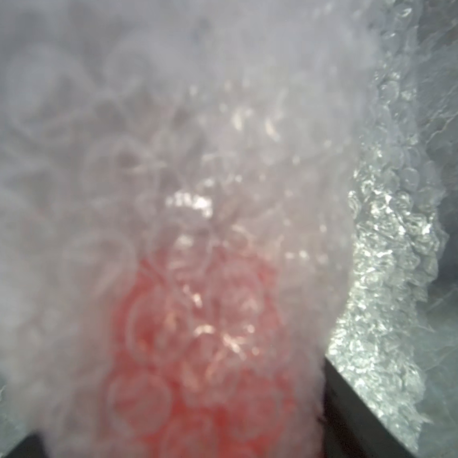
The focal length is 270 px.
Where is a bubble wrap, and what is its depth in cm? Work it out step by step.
Pixel: (400, 238)
Edge pixels: (351, 206), (437, 216)
Span in pixels = sqrt((437 - 351)^2 + (216 - 206)^2) = 87 px
Actual span ≈ 4.5 cm
Depth = focal length * actual span / span in pixels = 270 * 4.5 / 87 = 14.0 cm
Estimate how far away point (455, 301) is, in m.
0.144
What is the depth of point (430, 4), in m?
0.117
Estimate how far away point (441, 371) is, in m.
0.152
